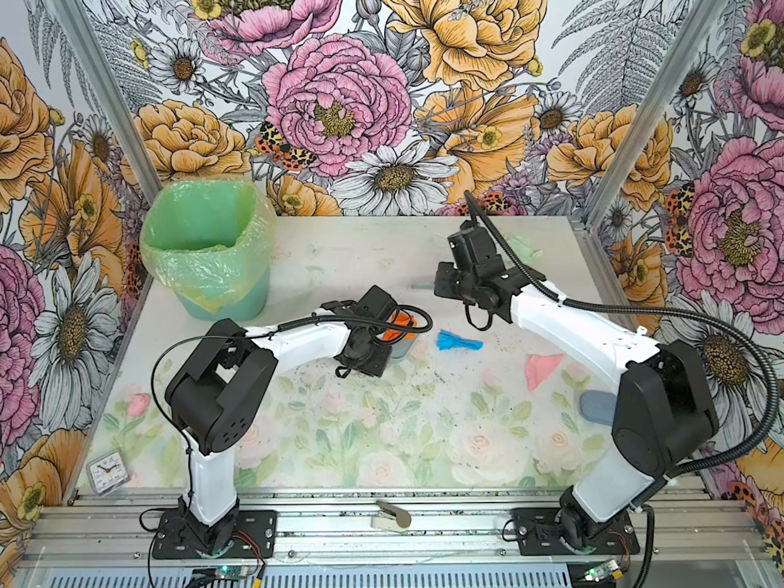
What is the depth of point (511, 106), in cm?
101.9
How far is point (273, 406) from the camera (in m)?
0.90
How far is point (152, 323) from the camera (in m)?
1.01
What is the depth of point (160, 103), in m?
0.99
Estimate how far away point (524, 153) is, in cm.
112.0
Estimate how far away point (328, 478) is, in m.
0.82
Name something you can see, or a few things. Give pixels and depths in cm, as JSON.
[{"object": "beige clip on rail", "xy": [389, 516], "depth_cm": 75.4}, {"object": "small clock", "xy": [108, 473], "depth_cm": 79.3}]
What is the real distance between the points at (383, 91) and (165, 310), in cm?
69.7
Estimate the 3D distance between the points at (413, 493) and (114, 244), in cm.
81.9
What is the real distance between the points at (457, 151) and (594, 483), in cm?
76.1
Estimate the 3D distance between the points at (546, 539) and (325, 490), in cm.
38.4
